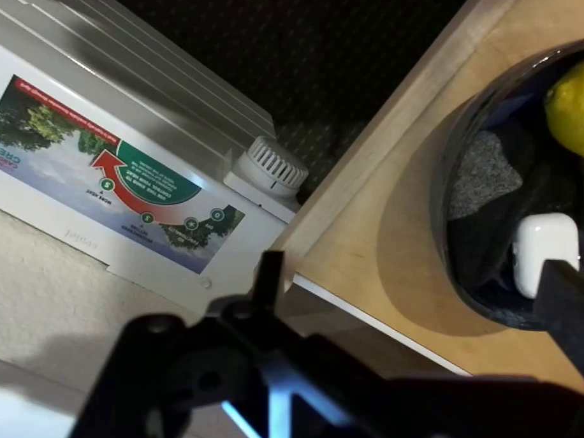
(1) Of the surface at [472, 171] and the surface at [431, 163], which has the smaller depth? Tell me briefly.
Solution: the surface at [472, 171]
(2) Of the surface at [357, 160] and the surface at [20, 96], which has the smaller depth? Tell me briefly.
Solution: the surface at [357, 160]
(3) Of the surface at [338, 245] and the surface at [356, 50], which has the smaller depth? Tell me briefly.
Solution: the surface at [338, 245]
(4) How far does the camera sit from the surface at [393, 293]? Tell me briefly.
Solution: About 37.5 centimetres from the camera.
